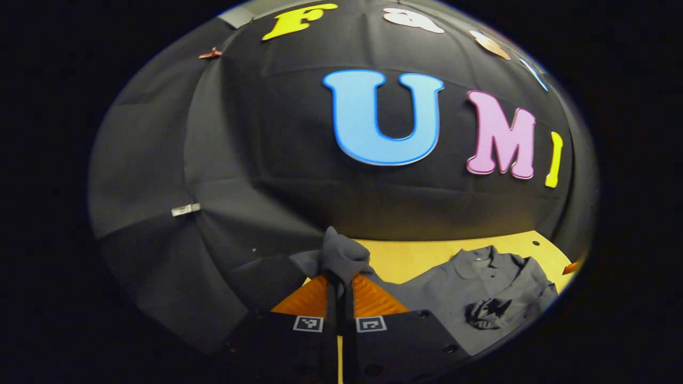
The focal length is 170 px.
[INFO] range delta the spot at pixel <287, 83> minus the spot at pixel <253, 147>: -10 centimeters
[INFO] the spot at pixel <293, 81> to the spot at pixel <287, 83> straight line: 2 centimeters
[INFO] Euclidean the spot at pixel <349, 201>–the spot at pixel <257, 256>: 40 centimeters
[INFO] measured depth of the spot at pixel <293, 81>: 37 centimeters
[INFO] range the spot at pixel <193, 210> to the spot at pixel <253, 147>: 31 centimeters
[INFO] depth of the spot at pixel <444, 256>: 48 centimeters
